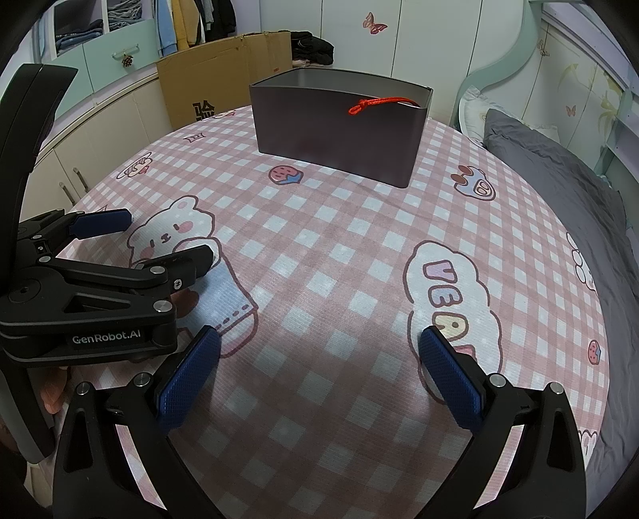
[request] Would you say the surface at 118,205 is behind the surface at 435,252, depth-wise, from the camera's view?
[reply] Yep
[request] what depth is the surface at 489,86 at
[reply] Approx. 79.9 centimeters
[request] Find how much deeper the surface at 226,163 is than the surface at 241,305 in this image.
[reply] Approx. 8.0 centimeters
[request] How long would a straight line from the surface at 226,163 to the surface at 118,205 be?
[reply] Approx. 11.7 centimeters
